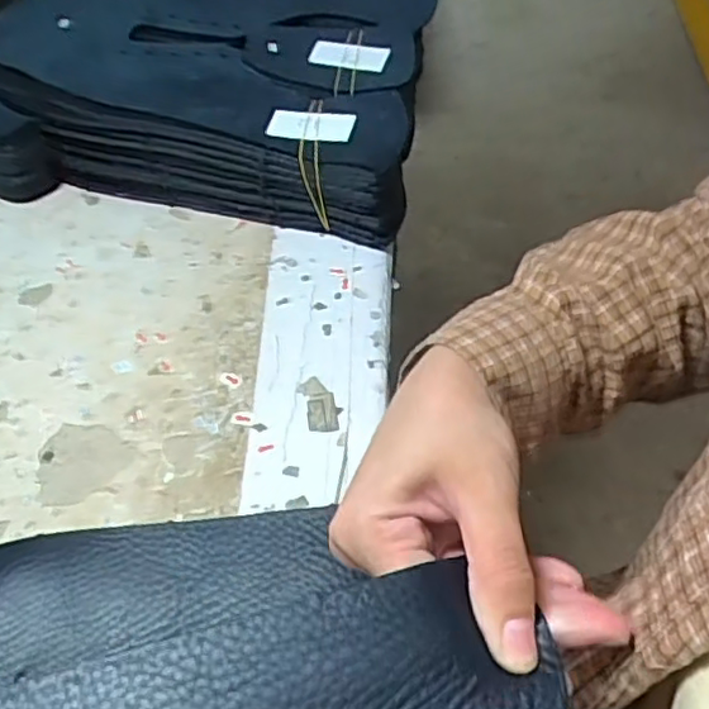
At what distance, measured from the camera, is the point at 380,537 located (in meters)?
0.247

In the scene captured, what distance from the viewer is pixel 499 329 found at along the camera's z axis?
0.987 feet

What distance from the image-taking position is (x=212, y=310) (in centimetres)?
40.9

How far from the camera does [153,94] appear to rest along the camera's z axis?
43.7cm

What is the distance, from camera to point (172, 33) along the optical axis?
49.0cm

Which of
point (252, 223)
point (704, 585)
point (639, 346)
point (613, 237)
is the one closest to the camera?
point (704, 585)

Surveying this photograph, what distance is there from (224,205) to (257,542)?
0.211 meters

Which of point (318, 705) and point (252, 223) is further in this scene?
point (252, 223)

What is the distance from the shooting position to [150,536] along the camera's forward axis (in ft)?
1.084

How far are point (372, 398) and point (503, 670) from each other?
0.554ft

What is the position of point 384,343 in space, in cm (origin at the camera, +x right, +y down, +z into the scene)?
(1.6, -0.6, 39.9)

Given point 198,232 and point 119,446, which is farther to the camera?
point 198,232

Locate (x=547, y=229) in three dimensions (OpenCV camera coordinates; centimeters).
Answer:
(46.6, -30.1, 183.8)

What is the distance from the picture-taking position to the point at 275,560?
1.061ft

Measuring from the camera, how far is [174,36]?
0.490m

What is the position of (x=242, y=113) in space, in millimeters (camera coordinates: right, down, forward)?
(-64, -138, 431)

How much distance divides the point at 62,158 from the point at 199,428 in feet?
0.683

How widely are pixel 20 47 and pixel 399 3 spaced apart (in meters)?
0.246

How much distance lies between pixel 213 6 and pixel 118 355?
26.1 centimetres

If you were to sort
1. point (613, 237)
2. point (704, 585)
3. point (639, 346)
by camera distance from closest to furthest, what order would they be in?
point (704, 585), point (639, 346), point (613, 237)

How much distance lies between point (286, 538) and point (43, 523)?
10.7 centimetres

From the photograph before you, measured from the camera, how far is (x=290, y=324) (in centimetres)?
40.4

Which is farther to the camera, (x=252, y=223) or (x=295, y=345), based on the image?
(x=252, y=223)
